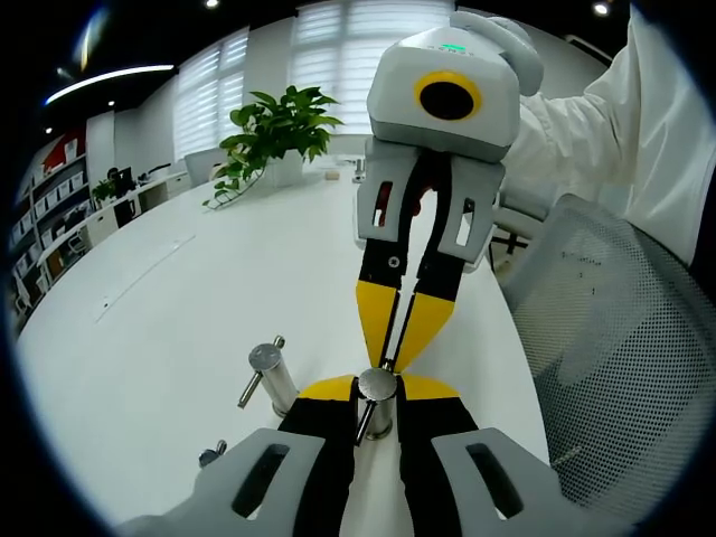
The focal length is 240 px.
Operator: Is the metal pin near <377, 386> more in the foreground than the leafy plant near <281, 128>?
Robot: Yes
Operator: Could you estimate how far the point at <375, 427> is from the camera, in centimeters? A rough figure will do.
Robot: ~13 cm
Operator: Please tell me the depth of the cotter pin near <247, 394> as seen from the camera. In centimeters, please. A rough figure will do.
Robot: ~10 cm
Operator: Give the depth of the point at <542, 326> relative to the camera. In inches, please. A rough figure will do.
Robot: ~9 in
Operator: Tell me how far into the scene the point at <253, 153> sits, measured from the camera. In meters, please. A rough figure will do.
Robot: ~0.59 m
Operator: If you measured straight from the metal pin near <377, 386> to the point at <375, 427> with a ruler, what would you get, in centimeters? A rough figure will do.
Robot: ~4 cm
